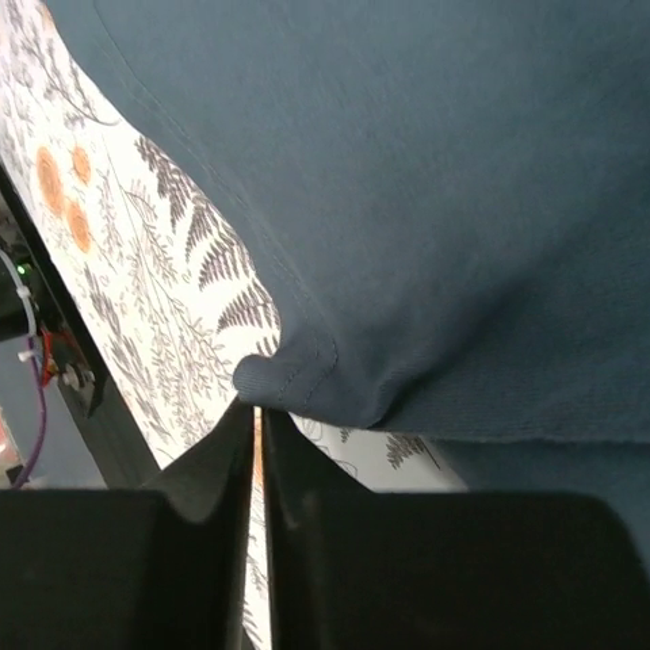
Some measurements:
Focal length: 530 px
To reach the floral-print cloth at (x=172, y=301), the blue cloth at (x=452, y=182) would have to move horizontally in the image, toward the left.
the depth move for the blue cloth at (x=452, y=182) to reach the floral-print cloth at (x=172, y=301), relative to the camera, is farther
the on-screen vertical direction for getting the floral-print cloth at (x=172, y=301) to the blue cloth at (x=452, y=182) is up
